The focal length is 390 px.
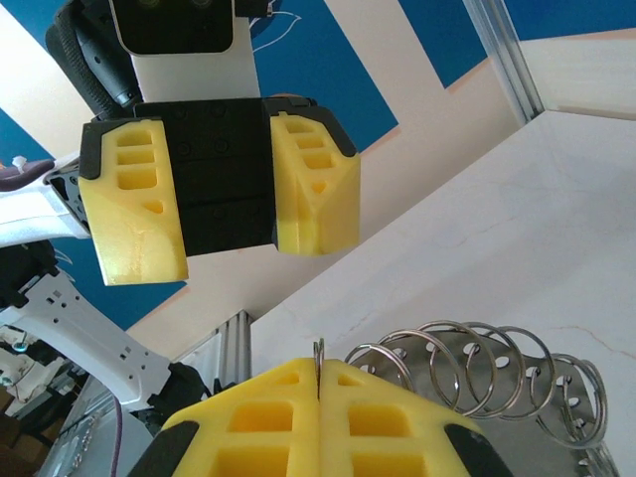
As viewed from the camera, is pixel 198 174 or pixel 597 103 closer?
pixel 198 174

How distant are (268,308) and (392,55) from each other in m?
0.568

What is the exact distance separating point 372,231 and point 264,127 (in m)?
0.688

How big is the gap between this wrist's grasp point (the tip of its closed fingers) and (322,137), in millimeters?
86

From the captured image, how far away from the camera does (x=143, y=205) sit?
106 mm

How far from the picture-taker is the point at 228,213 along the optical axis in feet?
0.580

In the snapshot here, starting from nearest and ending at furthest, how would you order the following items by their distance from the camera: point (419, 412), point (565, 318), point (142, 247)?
point (419, 412) → point (142, 247) → point (565, 318)

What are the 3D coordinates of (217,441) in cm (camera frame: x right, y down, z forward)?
(-1.5, 3.1, 5.8)

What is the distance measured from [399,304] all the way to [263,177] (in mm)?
437

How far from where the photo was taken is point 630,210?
0.450 m

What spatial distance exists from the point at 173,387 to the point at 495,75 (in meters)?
0.777

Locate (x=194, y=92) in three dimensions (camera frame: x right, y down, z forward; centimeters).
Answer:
(-5.2, -6.2, 16.5)

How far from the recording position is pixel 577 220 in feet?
1.595

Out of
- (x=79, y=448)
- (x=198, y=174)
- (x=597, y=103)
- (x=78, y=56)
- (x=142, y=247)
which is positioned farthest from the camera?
(x=79, y=448)

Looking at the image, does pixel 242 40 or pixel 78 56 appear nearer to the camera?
pixel 242 40

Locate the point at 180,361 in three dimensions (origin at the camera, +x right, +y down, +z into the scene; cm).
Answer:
(-29.8, 27.0, 85.5)

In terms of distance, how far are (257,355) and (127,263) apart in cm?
62.4

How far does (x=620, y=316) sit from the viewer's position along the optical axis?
0.369 meters

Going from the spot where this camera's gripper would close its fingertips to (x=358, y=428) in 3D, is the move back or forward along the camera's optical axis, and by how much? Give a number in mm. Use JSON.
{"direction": "back", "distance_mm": 23}

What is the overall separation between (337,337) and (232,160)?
1.556 feet

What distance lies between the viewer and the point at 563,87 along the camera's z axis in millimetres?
670

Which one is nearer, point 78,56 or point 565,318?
point 78,56

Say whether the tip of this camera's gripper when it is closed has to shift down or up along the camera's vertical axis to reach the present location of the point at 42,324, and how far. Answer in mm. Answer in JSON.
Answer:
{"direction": "down", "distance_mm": 60}

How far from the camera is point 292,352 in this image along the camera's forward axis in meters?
0.642

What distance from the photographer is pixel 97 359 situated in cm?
45.5

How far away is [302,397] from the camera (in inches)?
2.81

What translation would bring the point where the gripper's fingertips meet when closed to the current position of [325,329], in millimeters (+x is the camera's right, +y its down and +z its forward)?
(14, 114, 539)
